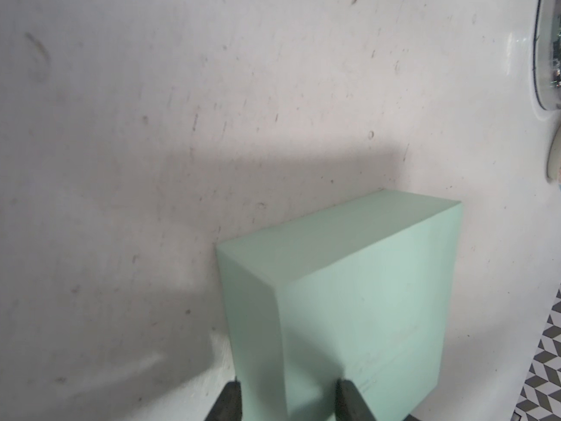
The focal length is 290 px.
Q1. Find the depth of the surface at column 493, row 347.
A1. It's roughly 368 millimetres from the lens.

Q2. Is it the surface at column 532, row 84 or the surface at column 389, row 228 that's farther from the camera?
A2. The surface at column 532, row 84, it's more distant.

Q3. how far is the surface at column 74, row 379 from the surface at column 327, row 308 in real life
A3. I'd say 74 millimetres.

